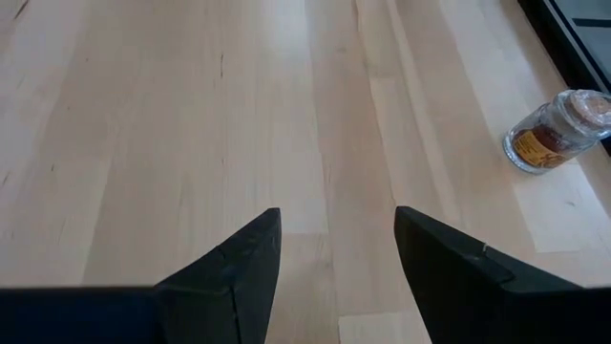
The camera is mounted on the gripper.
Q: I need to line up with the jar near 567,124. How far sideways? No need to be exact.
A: Right 0.16 m.
